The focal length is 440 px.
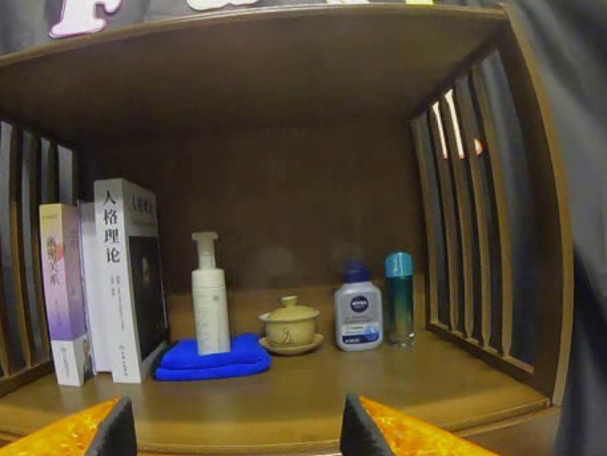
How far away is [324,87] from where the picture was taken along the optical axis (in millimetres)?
491

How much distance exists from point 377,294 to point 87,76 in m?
0.451

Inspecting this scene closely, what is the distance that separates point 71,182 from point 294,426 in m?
0.525

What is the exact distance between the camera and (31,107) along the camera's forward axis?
0.405 meters

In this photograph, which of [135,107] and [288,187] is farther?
[288,187]

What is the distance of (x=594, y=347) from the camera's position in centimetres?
88.5

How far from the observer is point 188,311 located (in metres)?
0.621

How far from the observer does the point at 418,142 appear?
633mm

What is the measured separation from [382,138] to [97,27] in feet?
3.333

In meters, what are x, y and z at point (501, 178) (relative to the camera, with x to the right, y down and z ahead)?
(0.203, -0.058, 0.411)

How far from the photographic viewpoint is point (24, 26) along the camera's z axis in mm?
1028

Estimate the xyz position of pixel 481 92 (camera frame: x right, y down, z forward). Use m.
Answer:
(0.197, -0.166, 0.427)

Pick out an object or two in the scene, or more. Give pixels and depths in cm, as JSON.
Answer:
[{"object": "teal bottle", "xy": [400, 299], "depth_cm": 56.1}, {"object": "blue cloth", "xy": [230, 363], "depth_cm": 47.5}, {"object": "white pump bottle", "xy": [212, 294], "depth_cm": 53.1}, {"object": "lidded cup", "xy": [290, 324], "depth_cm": 54.4}, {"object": "worktop", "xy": [314, 394], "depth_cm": 41.0}]

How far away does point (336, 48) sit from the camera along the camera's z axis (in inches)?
15.21

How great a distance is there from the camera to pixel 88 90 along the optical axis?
1.313 feet

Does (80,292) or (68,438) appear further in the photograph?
(80,292)

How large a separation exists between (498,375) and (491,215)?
7.32 inches

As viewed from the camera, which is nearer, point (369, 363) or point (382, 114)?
point (369, 363)
